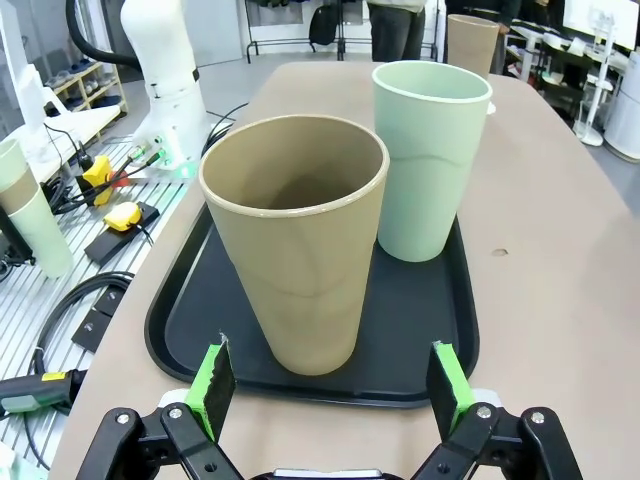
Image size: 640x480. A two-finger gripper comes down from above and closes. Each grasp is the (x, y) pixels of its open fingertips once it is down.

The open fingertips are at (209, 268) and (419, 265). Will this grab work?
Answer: No

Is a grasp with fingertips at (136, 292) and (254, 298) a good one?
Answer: No

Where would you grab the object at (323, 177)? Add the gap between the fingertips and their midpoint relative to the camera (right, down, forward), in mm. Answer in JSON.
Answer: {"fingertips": [[203, 243], [396, 232]], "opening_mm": 90, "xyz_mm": [-10, -7, 164]}

